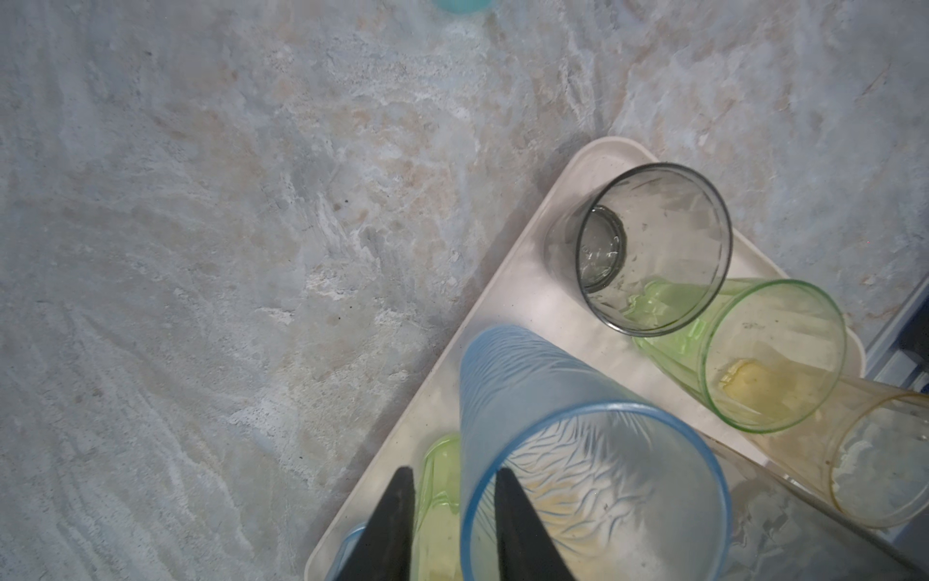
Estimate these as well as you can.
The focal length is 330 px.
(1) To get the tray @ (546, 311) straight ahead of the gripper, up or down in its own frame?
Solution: In the tool frame, pointing straight at the tray @ (546, 311) requires the gripper to move down.
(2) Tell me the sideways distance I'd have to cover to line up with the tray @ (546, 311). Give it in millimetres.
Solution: 63mm right to line up with the tray @ (546, 311).
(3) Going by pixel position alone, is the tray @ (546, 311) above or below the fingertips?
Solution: The tray @ (546, 311) appears above the fingertips in the image.
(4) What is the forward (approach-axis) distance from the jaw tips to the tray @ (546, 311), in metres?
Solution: Roughly 0.140m.
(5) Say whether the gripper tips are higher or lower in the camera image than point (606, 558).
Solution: In the camera image, the gripper tips appear higher than point (606, 558).
